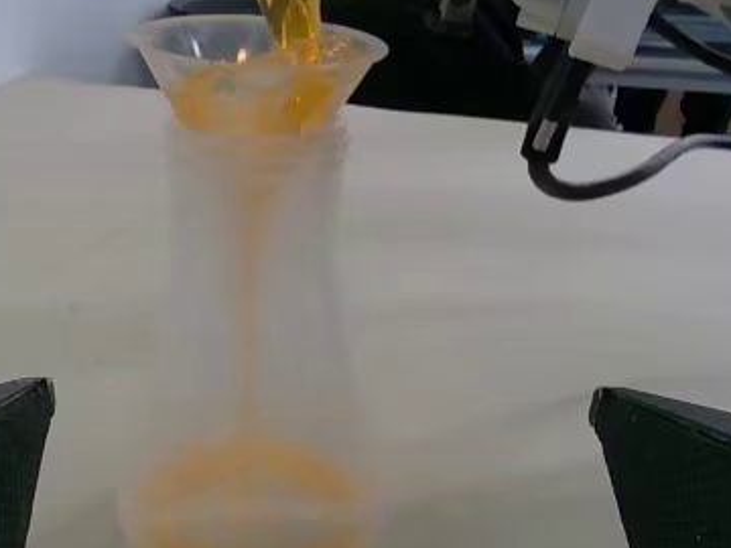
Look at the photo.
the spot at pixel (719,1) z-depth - 26.1 centimeters.
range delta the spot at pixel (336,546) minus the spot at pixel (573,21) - 3.5 centimeters.
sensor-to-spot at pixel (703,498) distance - 8.0 centimeters.
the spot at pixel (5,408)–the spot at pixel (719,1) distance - 24.9 centimeters.
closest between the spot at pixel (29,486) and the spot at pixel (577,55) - The spot at pixel (29,486).
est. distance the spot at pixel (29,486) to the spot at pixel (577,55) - 16.1 centimeters.
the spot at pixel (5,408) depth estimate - 7.9 centimeters.
